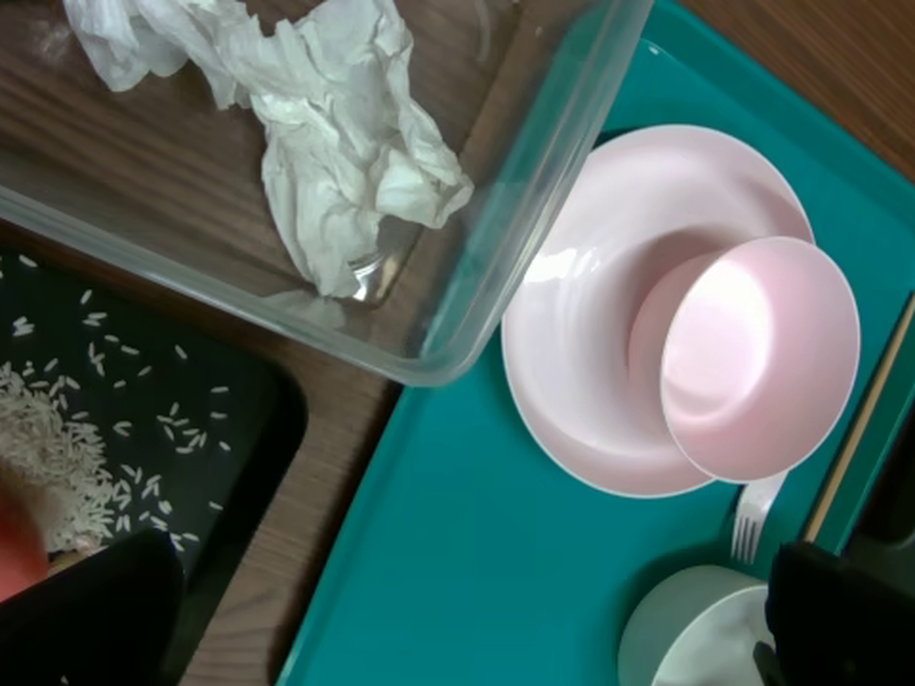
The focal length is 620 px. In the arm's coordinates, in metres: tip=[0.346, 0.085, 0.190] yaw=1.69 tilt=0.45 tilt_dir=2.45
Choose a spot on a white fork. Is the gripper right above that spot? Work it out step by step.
White fork: pixel (752, 505)
Going straight down, the gripper lands at: (331, 355)
Error right in the image ~ 0.239 m
Error up in the image ~ -0.101 m
Image right, in the arm's axes = (cos(yaw), sin(yaw)) = (cos(1.69), sin(1.69)) = (-0.119, 0.993)
Image up, in the arm's axes = (-sin(yaw), cos(yaw)) = (-0.993, -0.119)
Move = error right * image right + error up * image up = 0.239 * (-0.119, 0.993) + (-0.101) * (-0.993, -0.119) = (0.072, 0.249) m
New position = tip + move = (0.346, 0.085) + (0.072, 0.249) = (0.418, 0.334) m
Distance to move = sqrt(0.072**2 + 0.249**2) = 0.259 m
Lined up (within 0.02 m)? 0.259 >= 0.02, so no
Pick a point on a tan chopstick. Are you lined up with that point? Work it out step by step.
Tan chopstick: pixel (908, 313)
Going straight down, the gripper lands at: (331, 355)
Error right in the image ~ 0.355 m
Error up in the image ~ 0.010 m
Image right, in the arm's axes = (cos(yaw), sin(yaw)) = (cos(1.69), sin(1.69)) = (-0.119, 0.993)
Image up, in the arm's axes = (-sin(yaw), cos(yaw)) = (-0.993, -0.119)
Move = error right * image right + error up * image up = 0.355 * (-0.119, 0.993) + 0.010 * (-0.993, -0.119) = (-0.052, 0.351) m
New position = tip + move = (0.346, 0.085) + (-0.052, 0.351) = (0.294, 0.436) m
Distance to move = sqrt((-0.052)**2 + 0.351**2) = 0.355 m
Lined up (within 0.02 m)? 0.355 >= 0.02, so no
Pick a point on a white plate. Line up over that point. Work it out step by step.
White plate: pixel (679, 193)
Going straight down, the gripper lands at: (331, 355)
Error right in the image ~ 0.175 m
Error up in the image ~ 0.077 m
Image right, in the arm's axes = (cos(yaw), sin(yaw)) = (cos(1.69), sin(1.69)) = (-0.119, 0.993)
Image up, in the arm's axes = (-sin(yaw), cos(yaw)) = (-0.993, -0.119)
Move = error right * image right + error up * image up = 0.175 * (-0.119, 0.993) + 0.077 * (-0.993, -0.119) = (-0.097, 0.165) m
New position = tip + move = (0.346, 0.085) + (-0.097, 0.165) = (0.249, 0.250) m
Distance to move = sqrt((-0.097)**2 + 0.165**2) = 0.191 m
Lined up to begin with (within 0.02 m)? 0.191 >= 0.02, so no
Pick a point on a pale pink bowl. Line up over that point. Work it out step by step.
Pale pink bowl: pixel (748, 321)
Going straight down, the gripper lands at: (331, 355)
Error right in the image ~ 0.225 m
Error up in the image ~ 0.009 m
Image right, in the arm's axes = (cos(yaw), sin(yaw)) = (cos(1.69), sin(1.69)) = (-0.119, 0.993)
Image up, in the arm's axes = (-sin(yaw), cos(yaw)) = (-0.993, -0.119)
Move = error right * image right + error up * image up = 0.225 * (-0.119, 0.993) + 0.009 * (-0.993, -0.119) = (-0.036, 0.222) m
New position = tip + move = (0.346, 0.085) + (-0.036, 0.222) = (0.310, 0.307) m
Distance to move = sqrt((-0.036)**2 + 0.222**2) = 0.225 m
Lined up to begin with (within 0.02 m)? 0.225 >= 0.02, so no
